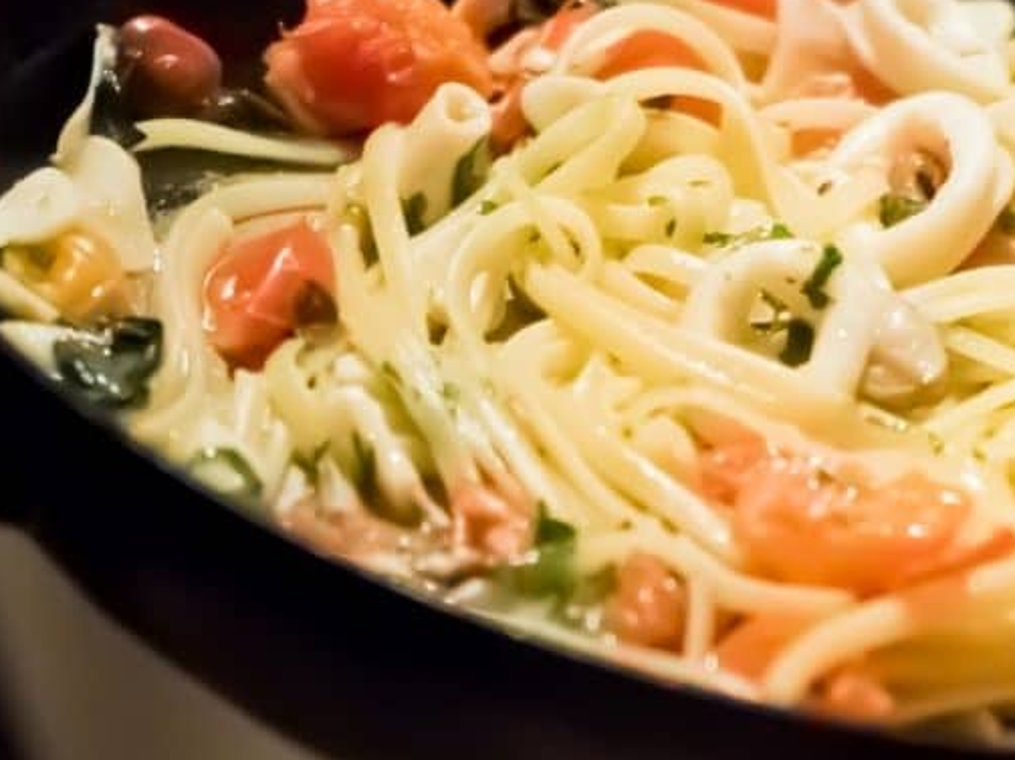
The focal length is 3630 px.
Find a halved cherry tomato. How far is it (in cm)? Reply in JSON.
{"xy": [844, 523], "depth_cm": 43.0}
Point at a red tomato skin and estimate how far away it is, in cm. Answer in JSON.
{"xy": [372, 55], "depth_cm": 51.0}
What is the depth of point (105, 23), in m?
0.505
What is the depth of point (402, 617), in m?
0.374
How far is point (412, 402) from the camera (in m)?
0.456
